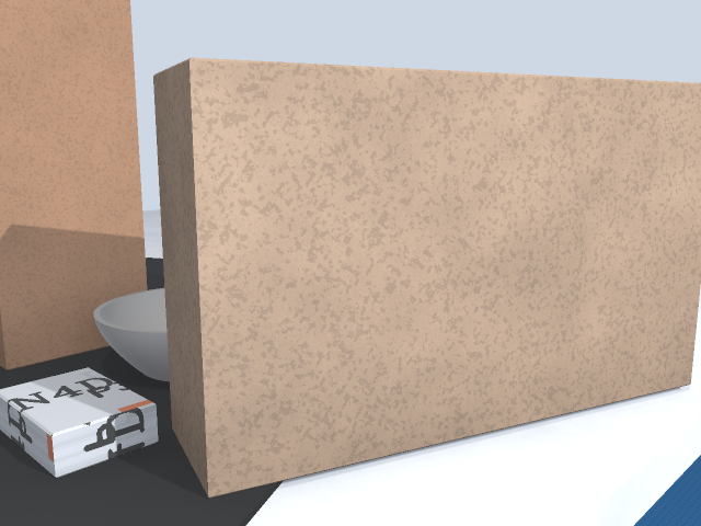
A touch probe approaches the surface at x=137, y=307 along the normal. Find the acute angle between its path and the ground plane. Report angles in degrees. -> 23
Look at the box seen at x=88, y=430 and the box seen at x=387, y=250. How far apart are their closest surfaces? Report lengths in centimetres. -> 0.7
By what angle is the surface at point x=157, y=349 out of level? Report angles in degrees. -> 64
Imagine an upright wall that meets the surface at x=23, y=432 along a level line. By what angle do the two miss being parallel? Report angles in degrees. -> 0
